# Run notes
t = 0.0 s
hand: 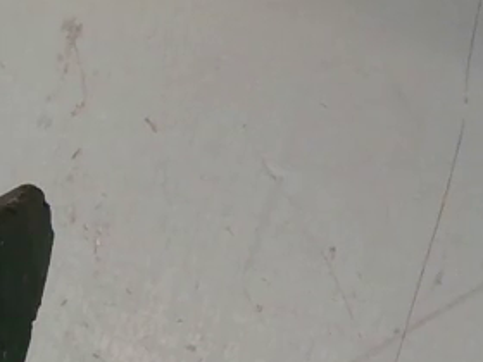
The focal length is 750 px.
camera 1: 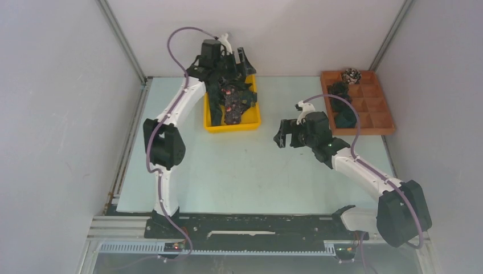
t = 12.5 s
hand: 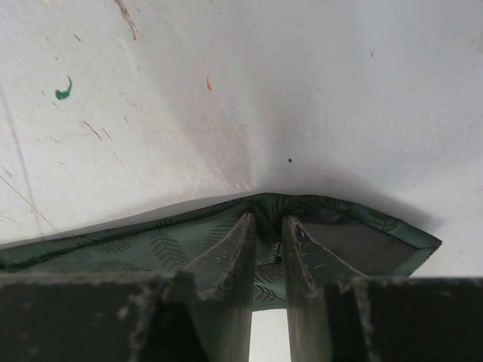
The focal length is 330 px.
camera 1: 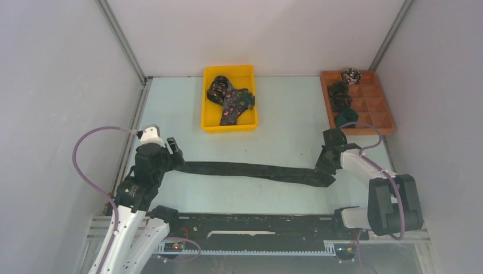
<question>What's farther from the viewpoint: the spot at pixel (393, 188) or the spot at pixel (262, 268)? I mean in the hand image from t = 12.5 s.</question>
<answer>Of the spot at pixel (393, 188) and the spot at pixel (262, 268), the more distant from the viewpoint is the spot at pixel (262, 268).</answer>
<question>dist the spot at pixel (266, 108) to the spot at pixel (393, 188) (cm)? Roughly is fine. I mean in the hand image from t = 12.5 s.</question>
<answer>The real-world distance between the spot at pixel (266, 108) and the spot at pixel (393, 188) is approximately 6 cm.</answer>
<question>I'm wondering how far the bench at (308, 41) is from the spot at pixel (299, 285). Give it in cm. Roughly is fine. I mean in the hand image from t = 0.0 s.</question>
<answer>Measured in 3D, the distance from the spot at pixel (299, 285) to the bench at (308, 41) is 9 cm.</answer>
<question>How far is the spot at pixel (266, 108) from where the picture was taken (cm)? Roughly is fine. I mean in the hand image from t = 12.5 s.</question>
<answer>In camera coordinates, the spot at pixel (266, 108) has a depth of 13 cm.</answer>
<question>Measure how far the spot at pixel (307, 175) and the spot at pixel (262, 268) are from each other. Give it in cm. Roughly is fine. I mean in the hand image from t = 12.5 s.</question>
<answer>The direct distance between the spot at pixel (307, 175) and the spot at pixel (262, 268) works out to 6 cm.</answer>
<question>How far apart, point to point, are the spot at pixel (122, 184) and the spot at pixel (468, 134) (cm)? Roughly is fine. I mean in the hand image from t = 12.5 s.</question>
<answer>The distance of the spot at pixel (122, 184) from the spot at pixel (468, 134) is about 15 cm.</answer>
